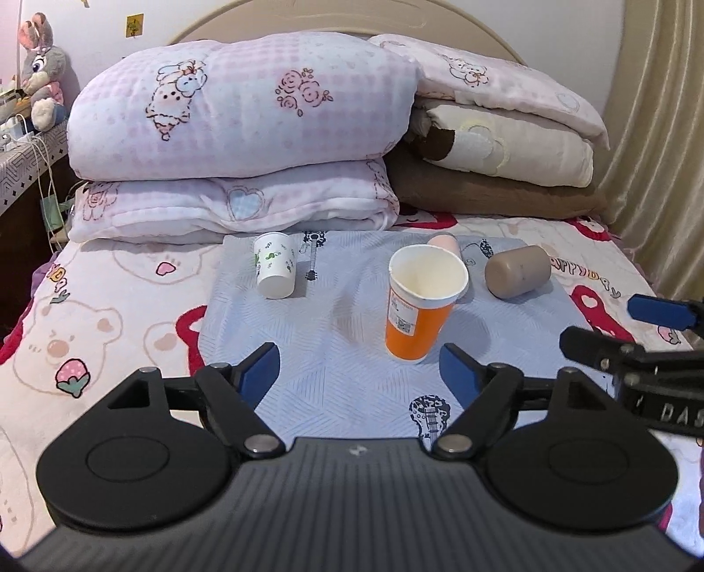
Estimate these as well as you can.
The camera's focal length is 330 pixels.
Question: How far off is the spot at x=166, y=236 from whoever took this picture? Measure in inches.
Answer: 20.8 in

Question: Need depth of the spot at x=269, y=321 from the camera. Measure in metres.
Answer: 0.429 m

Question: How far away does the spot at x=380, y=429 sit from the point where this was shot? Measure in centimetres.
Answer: 32.7 cm

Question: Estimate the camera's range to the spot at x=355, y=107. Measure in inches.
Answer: 17.7 in

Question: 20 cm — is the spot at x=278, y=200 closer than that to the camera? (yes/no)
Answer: No

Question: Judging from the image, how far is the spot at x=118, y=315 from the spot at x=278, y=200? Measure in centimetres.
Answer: 32.7 cm

